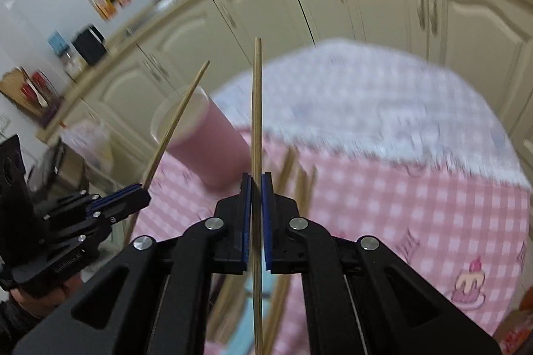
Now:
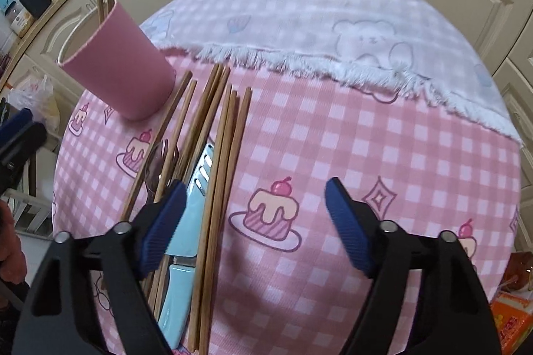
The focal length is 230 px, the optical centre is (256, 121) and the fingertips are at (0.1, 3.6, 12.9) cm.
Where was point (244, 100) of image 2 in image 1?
[310, 177]
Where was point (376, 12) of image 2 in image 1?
[411, 93]
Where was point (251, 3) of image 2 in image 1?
[310, 87]
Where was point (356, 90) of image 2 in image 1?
[394, 168]
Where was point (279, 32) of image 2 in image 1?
[335, 117]
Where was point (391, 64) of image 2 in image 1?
[422, 142]
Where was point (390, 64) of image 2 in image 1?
[420, 142]
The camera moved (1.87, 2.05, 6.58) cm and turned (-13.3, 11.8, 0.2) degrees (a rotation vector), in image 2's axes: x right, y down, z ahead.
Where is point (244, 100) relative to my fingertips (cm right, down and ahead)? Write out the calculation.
In image 1: (310, 177)
Lens distortion: too large to triangulate
Depth by eye ≈ 19.9 cm
Right of the camera = (x - centre x) · depth / focal length = (244 - 256) · 19.9 / 230 = -1.0 cm
Down from the camera = (y - centre y) · depth / focal length = (100 - 121) · 19.9 / 230 = -1.8 cm
Offset = (right, down, depth) - fingertips = (-1.0, -1.8, 19.9) - (0.1, 3.6, 12.9) = (-1.1, -5.4, 7.0) cm
Would the fingertips close on that exact spot? no
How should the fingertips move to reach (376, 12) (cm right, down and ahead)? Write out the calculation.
In image 1: (411, 93)
Lens distortion: too large to triangulate
Depth by eye ≈ 20.4 cm
Right of the camera ≈ 13.0 cm
Down from the camera ≈ -11.9 cm
Offset = (right, down, depth) - fingertips = (13.0, -11.9, 20.4) - (0.1, 3.6, 12.9) = (12.9, -15.5, 7.5) cm
Would the fingertips close on that exact spot? no
